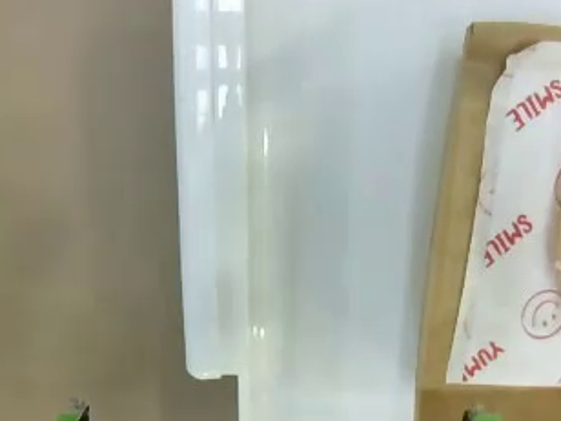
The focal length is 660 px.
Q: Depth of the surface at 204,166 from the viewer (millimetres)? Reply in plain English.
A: That's 174 millimetres.
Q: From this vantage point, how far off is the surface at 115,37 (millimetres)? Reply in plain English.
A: 190 millimetres or so.
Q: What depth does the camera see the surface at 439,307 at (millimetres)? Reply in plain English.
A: Depth: 204 millimetres.
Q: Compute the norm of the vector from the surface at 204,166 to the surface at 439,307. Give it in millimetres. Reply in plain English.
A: approx 88 millimetres
